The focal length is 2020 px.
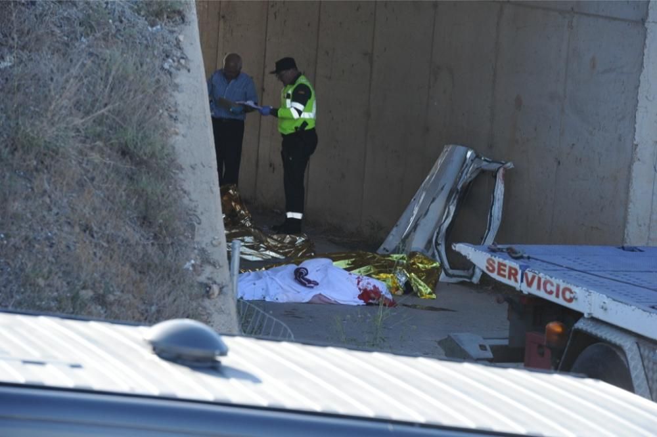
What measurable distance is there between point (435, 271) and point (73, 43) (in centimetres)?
633

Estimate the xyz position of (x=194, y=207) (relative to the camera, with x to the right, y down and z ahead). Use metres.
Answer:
(-0.80, -0.07, 12.05)

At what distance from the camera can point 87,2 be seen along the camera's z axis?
1357cm

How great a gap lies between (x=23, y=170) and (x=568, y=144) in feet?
24.2

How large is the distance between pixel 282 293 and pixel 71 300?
260 inches

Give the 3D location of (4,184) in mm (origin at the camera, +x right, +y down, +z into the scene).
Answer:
(-1755, -184, 10961)

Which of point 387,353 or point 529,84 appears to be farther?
point 529,84

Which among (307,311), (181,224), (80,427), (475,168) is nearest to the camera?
(80,427)

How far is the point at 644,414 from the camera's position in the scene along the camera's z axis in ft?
14.6

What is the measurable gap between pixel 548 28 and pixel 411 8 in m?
3.91

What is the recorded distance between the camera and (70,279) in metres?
10.5

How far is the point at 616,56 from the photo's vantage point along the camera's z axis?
16.7 meters

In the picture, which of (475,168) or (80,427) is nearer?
(80,427)

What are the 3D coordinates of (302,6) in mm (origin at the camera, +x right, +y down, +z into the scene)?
(-337, -2755, 26281)

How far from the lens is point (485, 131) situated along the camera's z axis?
64.4 feet

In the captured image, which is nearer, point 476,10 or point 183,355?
point 183,355

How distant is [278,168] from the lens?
27.4 m

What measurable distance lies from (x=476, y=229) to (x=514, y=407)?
1561 cm

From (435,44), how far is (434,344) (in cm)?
705

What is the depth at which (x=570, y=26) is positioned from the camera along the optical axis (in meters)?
17.7

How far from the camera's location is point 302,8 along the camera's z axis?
26.3 metres

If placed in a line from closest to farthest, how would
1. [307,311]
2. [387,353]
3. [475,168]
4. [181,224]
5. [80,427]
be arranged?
[80,427]
[387,353]
[181,224]
[307,311]
[475,168]

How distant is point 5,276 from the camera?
401 inches
